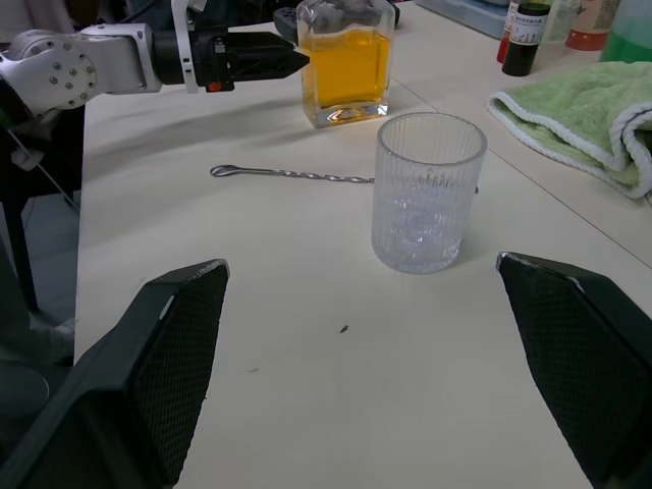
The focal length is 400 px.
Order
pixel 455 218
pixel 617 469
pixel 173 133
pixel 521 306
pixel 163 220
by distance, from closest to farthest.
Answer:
1. pixel 617 469
2. pixel 521 306
3. pixel 455 218
4. pixel 163 220
5. pixel 173 133

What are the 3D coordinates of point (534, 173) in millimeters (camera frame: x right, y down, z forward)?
(194, -64, 377)

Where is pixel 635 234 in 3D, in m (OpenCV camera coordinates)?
(0.244, -0.005, 0.316)

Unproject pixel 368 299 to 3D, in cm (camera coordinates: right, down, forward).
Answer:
(2.8, 4.0, 27.8)

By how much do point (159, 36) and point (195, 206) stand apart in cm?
16.6

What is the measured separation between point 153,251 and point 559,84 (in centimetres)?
45.2

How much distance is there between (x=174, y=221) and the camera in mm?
335

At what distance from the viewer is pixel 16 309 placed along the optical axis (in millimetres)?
860

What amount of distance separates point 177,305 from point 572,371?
0.074 m

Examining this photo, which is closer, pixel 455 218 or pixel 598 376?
pixel 598 376

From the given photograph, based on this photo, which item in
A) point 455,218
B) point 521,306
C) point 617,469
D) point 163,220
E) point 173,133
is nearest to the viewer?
point 617,469

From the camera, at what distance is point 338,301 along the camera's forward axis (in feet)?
0.906

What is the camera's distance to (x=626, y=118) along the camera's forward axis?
1.017ft

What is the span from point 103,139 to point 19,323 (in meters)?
0.694

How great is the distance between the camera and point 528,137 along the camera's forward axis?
41.0cm

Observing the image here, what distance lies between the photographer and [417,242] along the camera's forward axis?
0.273 metres

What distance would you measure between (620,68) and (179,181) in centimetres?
47.6

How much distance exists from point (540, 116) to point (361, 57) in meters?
0.192

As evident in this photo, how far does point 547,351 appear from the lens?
82 millimetres

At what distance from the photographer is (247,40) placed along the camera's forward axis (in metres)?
0.380

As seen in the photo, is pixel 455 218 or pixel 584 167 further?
pixel 584 167

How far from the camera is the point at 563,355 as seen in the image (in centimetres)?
7.7

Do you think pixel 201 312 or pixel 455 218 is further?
pixel 455 218
